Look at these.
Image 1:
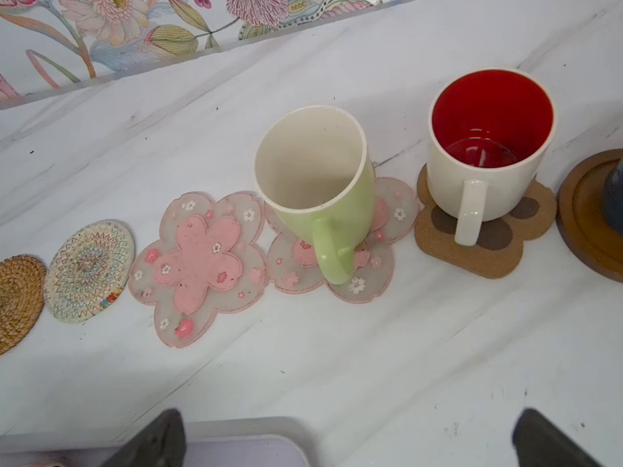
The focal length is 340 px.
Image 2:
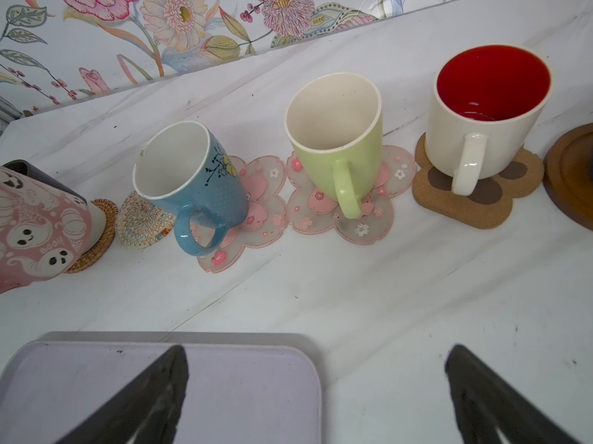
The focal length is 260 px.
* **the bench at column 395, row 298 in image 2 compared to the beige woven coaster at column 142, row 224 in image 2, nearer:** the bench
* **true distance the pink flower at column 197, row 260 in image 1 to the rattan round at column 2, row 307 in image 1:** 233 mm
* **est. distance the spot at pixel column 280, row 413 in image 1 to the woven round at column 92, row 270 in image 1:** 255 mm
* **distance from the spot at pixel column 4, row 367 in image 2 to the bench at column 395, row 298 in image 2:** 452 mm
